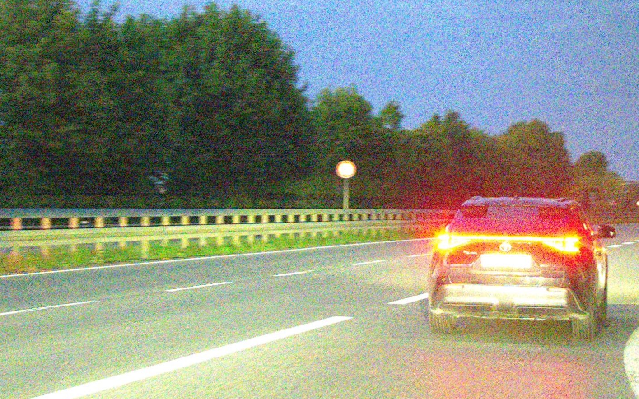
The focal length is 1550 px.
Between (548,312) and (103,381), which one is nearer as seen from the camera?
(103,381)

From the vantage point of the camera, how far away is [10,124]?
6743 centimetres

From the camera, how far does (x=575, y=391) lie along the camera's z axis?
12345 millimetres

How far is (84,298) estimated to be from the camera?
67.0ft

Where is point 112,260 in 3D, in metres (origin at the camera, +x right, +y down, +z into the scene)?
(-4.09, 1.20, 30.52)

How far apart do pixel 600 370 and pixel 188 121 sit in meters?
66.2

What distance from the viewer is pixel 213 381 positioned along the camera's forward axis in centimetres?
1249

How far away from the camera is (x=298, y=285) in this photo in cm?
2495

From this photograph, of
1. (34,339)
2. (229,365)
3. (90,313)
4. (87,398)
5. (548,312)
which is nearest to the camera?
(87,398)

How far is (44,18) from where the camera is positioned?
224 ft

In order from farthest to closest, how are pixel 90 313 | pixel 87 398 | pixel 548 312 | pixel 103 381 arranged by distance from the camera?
pixel 90 313 → pixel 548 312 → pixel 103 381 → pixel 87 398

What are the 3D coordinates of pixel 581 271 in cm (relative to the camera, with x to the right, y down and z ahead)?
(272, 74, 1617)

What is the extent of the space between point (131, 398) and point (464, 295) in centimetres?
595

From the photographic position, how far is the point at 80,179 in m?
72.6

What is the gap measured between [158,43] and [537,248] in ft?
208

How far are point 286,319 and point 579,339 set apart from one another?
3495 millimetres

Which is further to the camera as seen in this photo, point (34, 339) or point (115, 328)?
point (115, 328)

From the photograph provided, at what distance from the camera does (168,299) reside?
2091 cm

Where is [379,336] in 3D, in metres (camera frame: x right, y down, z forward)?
(0.64, 1.47, 16.63)

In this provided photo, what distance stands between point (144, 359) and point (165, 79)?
65.2 metres

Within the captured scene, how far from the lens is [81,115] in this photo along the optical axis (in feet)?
229

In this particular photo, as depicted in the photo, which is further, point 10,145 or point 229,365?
point 10,145

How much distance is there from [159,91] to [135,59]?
9.37 ft
